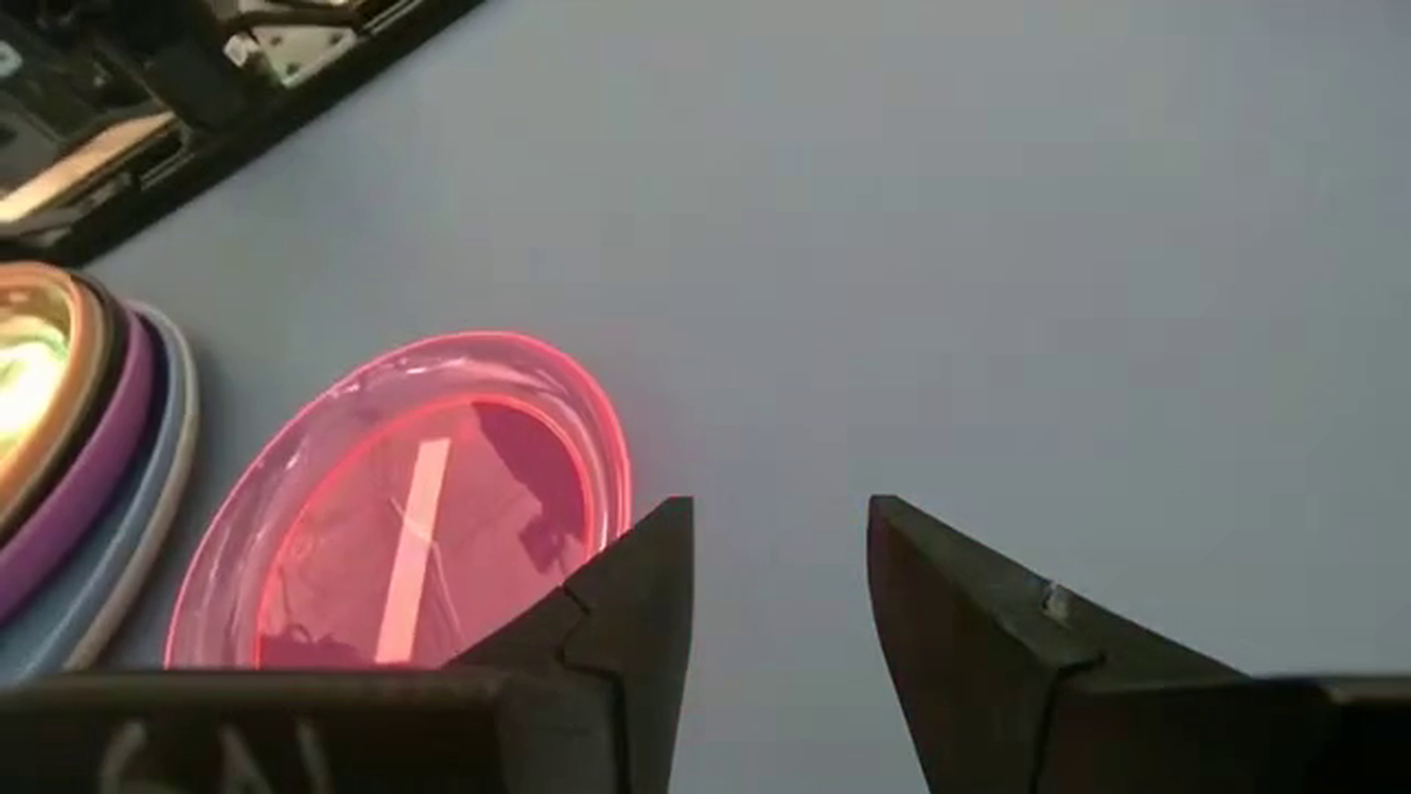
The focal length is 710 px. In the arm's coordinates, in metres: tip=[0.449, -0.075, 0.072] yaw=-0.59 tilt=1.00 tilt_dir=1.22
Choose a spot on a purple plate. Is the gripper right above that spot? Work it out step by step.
Purple plate: at (36, 550)
Going straight down, the gripper lands at: (858, 642)
Offset right in the picture: about -0.259 m
Offset up in the picture: about 0.041 m
Picture right, in the arm's axes = (cos(yaw), sin(yaw)) = (cos(-0.59), sin(-0.59)) = (0.831, -0.556)
Picture up, in the arm's axes = (-sin(yaw), cos(yaw)) = (0.556, 0.831)
Move = offset right * picture right + offset up * picture up = -0.259 * (0.831, -0.556) + 0.041 * (0.556, 0.831) = (-0.192, 0.178) m
Goal = tip + move = (0.449, -0.075) + (-0.192, 0.178) = (0.257, 0.103) m
Length of the move = sqrt((-0.192)^2 + 0.178^2) = 0.262 m
Lined up (within 0.02 m)? 0.262 >= 0.02, so no
